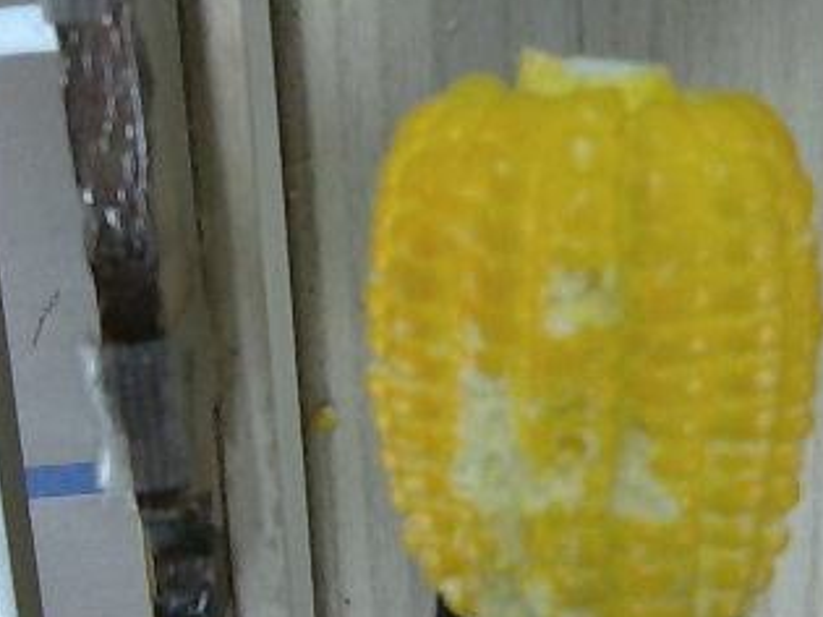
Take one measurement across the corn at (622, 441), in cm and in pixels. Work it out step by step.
Actual size ≈ 4.3 cm
Endpoints: (372, 417), (804, 460)
Size in the image = √((804 - 372)² + (460 - 417)²) = 434 px
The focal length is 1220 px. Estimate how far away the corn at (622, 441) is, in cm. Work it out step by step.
Depth = focal length · actual size / size in the image = 1220 · 4.3 / 434 = 12.1 cm
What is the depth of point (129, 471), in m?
0.141
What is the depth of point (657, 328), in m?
0.114
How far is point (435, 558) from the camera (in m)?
0.122
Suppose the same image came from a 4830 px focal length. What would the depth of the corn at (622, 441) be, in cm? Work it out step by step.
Depth = focal length · actual size / size in the image = 4830 · 4.3 / 434 = 47.9 cm
